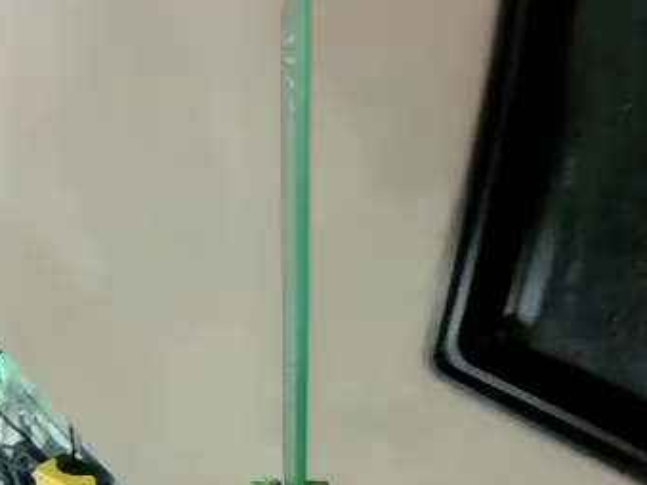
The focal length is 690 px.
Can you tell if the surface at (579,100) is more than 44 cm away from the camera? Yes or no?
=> no
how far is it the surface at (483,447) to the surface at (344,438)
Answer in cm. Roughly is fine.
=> 7 cm
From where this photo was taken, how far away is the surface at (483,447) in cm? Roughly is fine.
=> 25 cm
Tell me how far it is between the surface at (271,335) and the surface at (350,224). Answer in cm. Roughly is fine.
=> 7 cm
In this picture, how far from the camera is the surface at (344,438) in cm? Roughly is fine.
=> 29 cm
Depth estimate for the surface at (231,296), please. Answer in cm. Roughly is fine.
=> 33 cm
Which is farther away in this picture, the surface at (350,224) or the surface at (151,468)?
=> the surface at (151,468)
